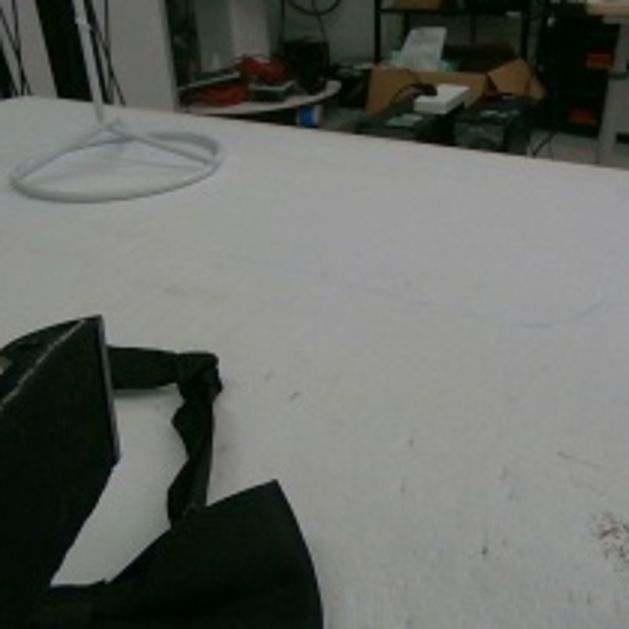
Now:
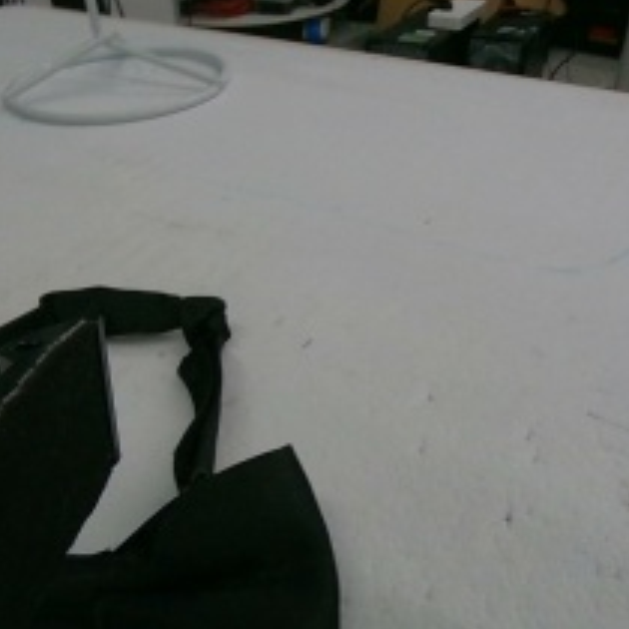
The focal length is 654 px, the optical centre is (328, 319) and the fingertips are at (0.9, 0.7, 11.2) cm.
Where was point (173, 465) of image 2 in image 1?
[167, 503]
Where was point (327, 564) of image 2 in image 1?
[312, 593]
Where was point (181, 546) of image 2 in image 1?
[173, 573]
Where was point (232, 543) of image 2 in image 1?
[221, 569]
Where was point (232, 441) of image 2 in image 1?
[222, 484]
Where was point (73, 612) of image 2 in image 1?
out of view
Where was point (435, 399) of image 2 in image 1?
[415, 444]
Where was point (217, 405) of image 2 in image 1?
[208, 451]
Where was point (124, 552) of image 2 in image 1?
[119, 581]
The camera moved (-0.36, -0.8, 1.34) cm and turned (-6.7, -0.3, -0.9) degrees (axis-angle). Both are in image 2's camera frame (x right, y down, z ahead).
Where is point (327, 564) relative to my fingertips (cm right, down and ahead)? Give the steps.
Match in image 1: (312, 593)
Lens distortion: small
Without the rotation = (312, 593) rotated by (6.7, 0.3, 0.9) degrees = (312, 507)
Shift in y = 507 - 564 = -57 px
Pixels from centre = 507 - 319 = 188 px
Depth = (focal length · move down - pixels from centre · move ahead) / shift = (654 · (-0.8) - 188 · 1.34) / (-57) = (-523.2 - 251.92) / (-57) = -775.12 / (-57) = 13.6 cm
Right of the camera = (x - centre x) · depth / focal length = (327 - 328) · 13.6 / 654 = 0.0 cm
Down from the camera = (y - centre y) · depth / focal length = (564 - 319) · 13.6 / 654 = 5.1 cm
From the fingertips = (right, down, depth) - fingertips = (0.0, 5.1, 13.6) - (0.9, 0.7, 11.2) = (-0.9, 4.4, 2.4) cm
Would closing now pinch that exact spot? no
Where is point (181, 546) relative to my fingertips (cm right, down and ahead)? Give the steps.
Match in image 1: (173, 573)
Lens distortion: small
Without the rotation = (173, 573) rotated by (6.7, 0.3, 0.9) degrees = (179, 486)
Shift in y = 486 - 546 = -60 px
Pixels from centre = 486 - 319 = 167 px
Depth = (focal length · move down - pixels from centre · move ahead) / shift = (654 · (-0.8) - 167 · 1.34) / (-60) = (-523.2 - 223.78) / (-60) = -746.98 / (-60) = 12.4 cm
Right of the camera = (x - centre x) · depth / focal length = (181 - 328) · 12.4 / 654 = -2.8 cm
Down from the camera = (y - centre y) · depth / focal length = (546 - 319) · 12.4 / 654 = 4.3 cm
From the fingertips = (right, down, depth) - fingertips = (-2.8, 4.3, 12.4) - (0.9, 0.7, 11.2) = (-3.7, 3.6, 1.2) cm
Would closing now pinch that exact spot? no
